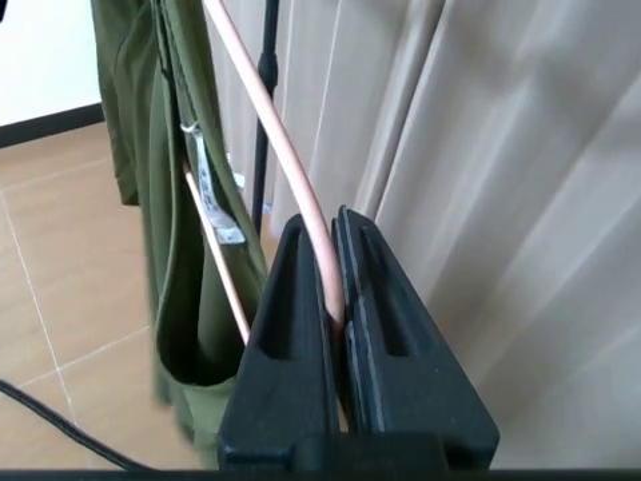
<question>Compute the depth of the surface at (x=419, y=144) in camera coordinates.</question>
<answer>737 millimetres.</answer>
<question>800 millimetres — is the surface at (x=580, y=161) closer than that to the camera? Return a boolean.</question>
<answer>True</answer>
<question>need distance the surface at (x=34, y=428) to the surface at (x=46, y=397)</question>
<answer>76 millimetres.</answer>
<question>Please determine how far apart the surface at (x=556, y=215) and the surface at (x=19, y=26) are.</question>
<answer>1791 millimetres.</answer>
<question>Tell which is farther away: the surface at (x=291, y=27) or the surface at (x=34, y=428).</question>
<answer>The surface at (x=34, y=428).</answer>
<question>Which is closest to the camera between the surface at (x=19, y=26) and the surface at (x=556, y=215)?</question>
<answer>The surface at (x=556, y=215).</answer>
